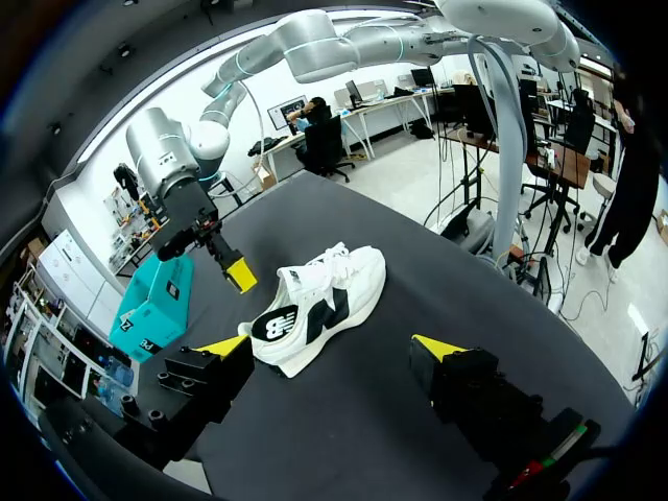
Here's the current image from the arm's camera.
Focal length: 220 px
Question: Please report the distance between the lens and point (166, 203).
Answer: about 0.24 meters

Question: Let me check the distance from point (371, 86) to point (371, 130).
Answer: about 0.86 meters

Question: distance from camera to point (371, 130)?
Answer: about 3.44 meters

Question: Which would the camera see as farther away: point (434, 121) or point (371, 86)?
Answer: point (434, 121)

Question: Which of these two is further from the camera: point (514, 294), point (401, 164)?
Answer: point (401, 164)

